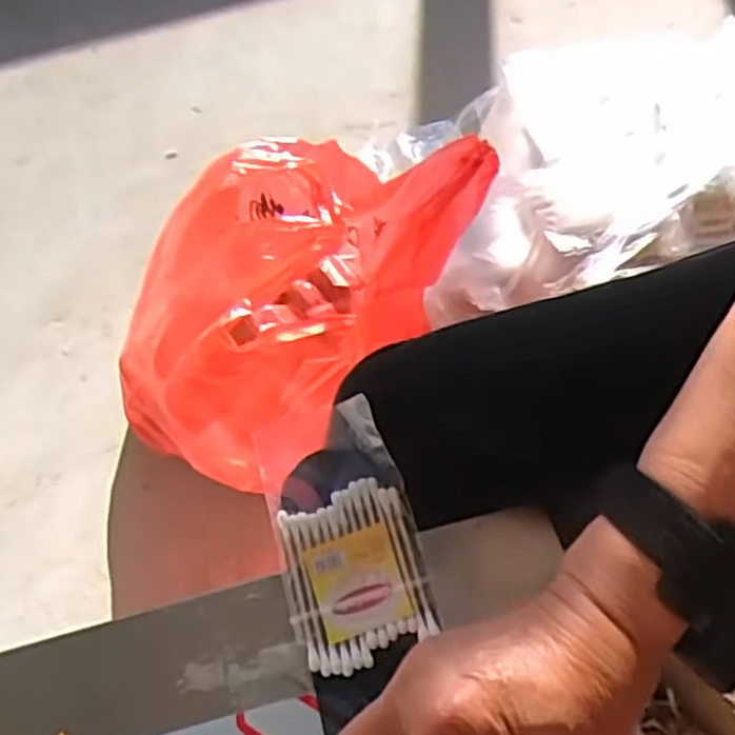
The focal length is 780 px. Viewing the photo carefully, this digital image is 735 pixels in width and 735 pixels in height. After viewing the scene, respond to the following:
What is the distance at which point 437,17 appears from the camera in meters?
1.237

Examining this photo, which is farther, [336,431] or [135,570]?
[135,570]

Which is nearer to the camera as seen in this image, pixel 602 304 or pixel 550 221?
pixel 602 304

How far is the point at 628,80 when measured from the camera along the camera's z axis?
820mm

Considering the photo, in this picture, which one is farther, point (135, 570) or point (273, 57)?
point (273, 57)

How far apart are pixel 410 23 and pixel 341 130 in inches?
9.05

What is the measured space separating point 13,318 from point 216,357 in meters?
0.492

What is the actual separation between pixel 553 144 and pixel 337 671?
0.651 m

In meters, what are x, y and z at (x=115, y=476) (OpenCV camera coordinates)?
(-0.304, 0.132, 0.939)

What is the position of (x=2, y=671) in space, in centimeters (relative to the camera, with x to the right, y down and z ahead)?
(-16.7, 13.9, 35.7)

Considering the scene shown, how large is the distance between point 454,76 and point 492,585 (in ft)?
3.853

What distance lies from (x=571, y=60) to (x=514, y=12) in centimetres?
53.3

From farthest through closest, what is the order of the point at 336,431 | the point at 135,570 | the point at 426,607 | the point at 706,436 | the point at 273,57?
the point at 273,57, the point at 135,570, the point at 336,431, the point at 426,607, the point at 706,436

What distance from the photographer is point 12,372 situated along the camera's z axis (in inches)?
41.25

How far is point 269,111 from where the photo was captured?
1.326m

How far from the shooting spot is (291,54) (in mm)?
1361

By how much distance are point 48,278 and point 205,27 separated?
0.597 m

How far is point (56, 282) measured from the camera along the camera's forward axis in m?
1.113

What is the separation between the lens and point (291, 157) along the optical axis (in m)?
0.810

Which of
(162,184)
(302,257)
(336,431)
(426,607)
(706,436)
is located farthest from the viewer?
(162,184)

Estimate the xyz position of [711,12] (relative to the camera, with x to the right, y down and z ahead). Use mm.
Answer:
(589, -608, 1332)

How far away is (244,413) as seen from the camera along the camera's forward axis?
819mm

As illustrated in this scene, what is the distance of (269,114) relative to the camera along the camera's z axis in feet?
4.354
